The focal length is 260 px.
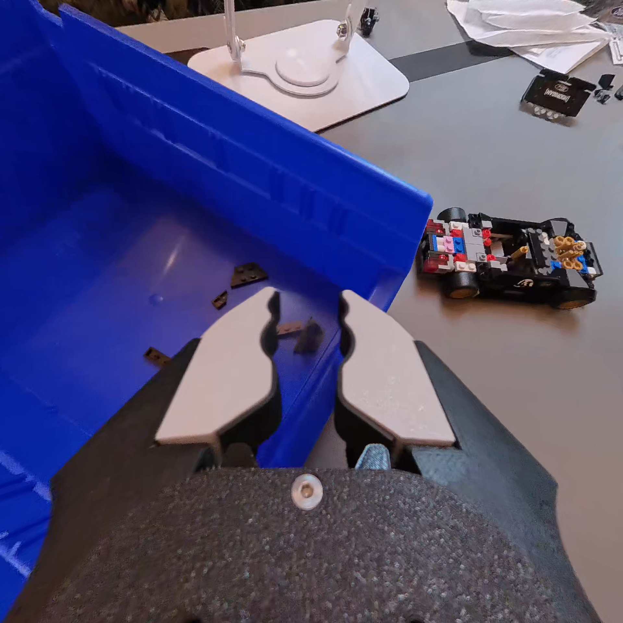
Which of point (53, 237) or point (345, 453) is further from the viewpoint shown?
point (53, 237)

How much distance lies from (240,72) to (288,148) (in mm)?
245

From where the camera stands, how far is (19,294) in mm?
193

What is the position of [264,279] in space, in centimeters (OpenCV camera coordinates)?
(-3.9, -2.7, 21.6)

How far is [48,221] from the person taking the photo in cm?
21.5

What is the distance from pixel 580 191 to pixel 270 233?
34.3 centimetres

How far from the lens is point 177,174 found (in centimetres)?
21.7

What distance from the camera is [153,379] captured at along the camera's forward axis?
76mm

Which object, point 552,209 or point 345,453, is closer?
point 345,453

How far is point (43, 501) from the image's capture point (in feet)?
0.372

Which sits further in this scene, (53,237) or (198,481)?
(53,237)

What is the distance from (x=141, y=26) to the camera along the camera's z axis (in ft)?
1.040

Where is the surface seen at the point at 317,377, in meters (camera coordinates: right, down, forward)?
(0.004, 0.038, 0.151)

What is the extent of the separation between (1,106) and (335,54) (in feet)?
1.086

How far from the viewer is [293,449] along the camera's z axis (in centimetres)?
13.3

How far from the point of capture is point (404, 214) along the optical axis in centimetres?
14.3

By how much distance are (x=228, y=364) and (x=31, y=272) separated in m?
0.227
